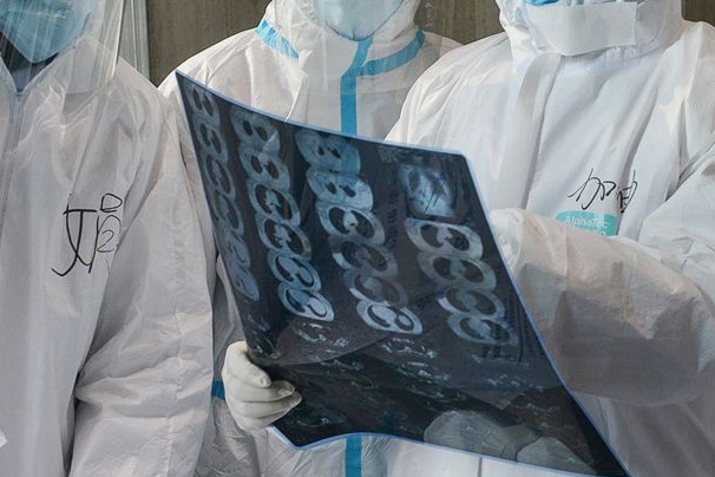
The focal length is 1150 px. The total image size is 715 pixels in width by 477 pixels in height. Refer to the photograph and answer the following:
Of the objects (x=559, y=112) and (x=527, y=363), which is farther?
(x=559, y=112)

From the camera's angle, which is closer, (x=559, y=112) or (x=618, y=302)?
(x=618, y=302)

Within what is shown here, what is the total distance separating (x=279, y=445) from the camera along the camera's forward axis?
6.10 ft

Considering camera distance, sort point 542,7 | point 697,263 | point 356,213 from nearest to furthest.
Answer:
point 356,213 → point 697,263 → point 542,7

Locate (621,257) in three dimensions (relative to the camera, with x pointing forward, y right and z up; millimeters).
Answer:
(1174, 270, -20)

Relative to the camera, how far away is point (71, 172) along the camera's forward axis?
1.47 meters

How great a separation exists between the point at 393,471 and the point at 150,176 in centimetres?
52

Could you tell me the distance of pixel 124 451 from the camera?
147cm

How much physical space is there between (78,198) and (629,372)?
0.72 m

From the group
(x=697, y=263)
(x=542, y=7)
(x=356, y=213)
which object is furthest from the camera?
(x=542, y=7)

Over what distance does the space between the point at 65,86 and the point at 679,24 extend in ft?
2.67

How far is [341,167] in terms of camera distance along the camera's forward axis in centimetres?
100

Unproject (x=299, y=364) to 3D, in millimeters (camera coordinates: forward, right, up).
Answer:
(1200, -60, -129)

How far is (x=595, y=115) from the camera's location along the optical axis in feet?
4.91

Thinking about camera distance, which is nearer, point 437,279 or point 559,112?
point 437,279

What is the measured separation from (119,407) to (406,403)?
0.46m

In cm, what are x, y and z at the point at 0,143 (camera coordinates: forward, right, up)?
(144, -44, 12)

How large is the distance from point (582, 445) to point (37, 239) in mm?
718

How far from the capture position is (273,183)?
1052 millimetres

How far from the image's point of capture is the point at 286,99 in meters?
1.89

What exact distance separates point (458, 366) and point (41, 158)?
2.11 feet

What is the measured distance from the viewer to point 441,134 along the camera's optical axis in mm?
1598

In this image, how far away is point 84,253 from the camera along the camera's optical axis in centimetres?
147
